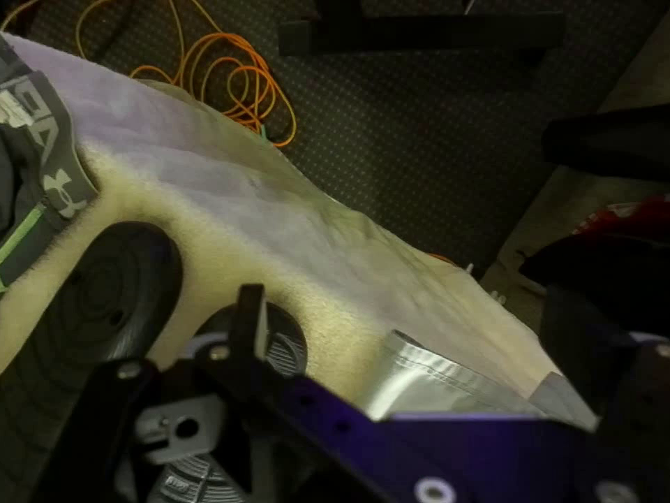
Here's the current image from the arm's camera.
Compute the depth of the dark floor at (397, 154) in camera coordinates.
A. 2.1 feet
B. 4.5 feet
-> B
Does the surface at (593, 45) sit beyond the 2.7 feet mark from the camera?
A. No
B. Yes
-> B
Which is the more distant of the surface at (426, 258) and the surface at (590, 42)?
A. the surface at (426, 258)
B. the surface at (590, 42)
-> B
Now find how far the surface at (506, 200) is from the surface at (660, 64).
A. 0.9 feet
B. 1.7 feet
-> B
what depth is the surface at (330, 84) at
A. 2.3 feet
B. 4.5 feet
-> B
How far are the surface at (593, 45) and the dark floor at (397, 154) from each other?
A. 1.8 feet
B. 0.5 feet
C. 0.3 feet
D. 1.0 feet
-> A
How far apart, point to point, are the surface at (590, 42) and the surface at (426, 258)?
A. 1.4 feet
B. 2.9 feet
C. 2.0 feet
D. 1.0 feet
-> B
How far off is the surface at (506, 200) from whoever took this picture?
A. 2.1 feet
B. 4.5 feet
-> B
